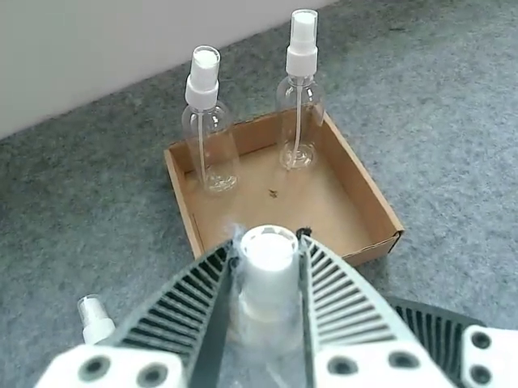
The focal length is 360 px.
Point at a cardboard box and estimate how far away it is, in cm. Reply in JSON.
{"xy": [332, 197], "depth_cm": 33.7}
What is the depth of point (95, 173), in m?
0.369
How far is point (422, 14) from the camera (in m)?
0.477
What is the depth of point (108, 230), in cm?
33.3
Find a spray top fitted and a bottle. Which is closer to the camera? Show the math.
Spray top fitted: at (202, 88), depth: about 24.4 cm
Bottle: at (207, 121), depth: about 27.2 cm
Comparison: 24.4 < 27.2
Closer to the camera: spray top fitted
